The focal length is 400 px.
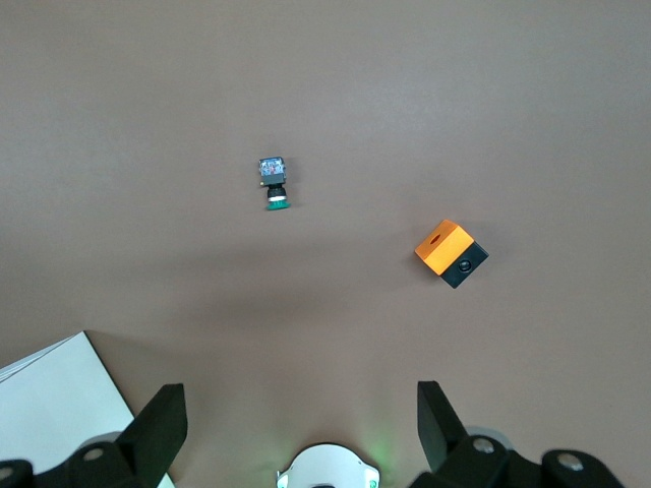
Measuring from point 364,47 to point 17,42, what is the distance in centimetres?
52.5

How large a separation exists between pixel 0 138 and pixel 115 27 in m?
0.26

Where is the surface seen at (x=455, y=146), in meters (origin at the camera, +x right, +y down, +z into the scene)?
(0.198, -0.154, 0.611)

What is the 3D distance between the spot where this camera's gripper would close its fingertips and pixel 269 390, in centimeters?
58.6

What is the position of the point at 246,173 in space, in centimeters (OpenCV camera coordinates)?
(-12.9, -11.5, 62.7)

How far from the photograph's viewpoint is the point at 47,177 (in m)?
0.63

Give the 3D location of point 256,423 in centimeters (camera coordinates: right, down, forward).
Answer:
(-13.1, 32.7, 72.0)

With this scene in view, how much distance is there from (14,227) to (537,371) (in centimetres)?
92.8

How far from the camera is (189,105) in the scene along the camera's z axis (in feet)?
1.99

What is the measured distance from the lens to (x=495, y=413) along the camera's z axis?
70.5cm

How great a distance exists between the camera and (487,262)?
0.65 metres

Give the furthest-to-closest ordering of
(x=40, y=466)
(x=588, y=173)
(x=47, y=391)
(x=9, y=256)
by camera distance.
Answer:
(x=9, y=256) → (x=588, y=173) → (x=47, y=391) → (x=40, y=466)

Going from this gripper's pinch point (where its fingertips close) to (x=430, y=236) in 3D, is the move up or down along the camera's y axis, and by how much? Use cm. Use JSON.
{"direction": "up", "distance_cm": 7.4}

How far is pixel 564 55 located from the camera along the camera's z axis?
1.902 feet

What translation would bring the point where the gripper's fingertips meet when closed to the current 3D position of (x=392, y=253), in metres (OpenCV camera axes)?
(0.116, -0.046, 0.484)

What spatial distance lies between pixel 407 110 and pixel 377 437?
0.57 m

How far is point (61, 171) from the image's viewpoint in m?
0.63

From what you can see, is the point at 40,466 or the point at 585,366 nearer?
the point at 40,466

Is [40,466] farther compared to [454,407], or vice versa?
[454,407]

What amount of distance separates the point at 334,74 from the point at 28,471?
59.3cm

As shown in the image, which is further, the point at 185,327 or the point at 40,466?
the point at 185,327

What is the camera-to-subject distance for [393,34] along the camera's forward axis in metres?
0.58

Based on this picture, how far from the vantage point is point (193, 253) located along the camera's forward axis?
656mm

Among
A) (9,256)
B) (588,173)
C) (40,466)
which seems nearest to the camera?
(40,466)

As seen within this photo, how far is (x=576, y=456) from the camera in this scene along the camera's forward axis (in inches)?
3.73

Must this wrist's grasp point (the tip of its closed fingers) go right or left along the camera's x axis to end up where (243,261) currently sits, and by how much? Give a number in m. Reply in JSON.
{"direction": "left", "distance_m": 0.130}

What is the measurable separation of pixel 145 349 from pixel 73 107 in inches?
16.38
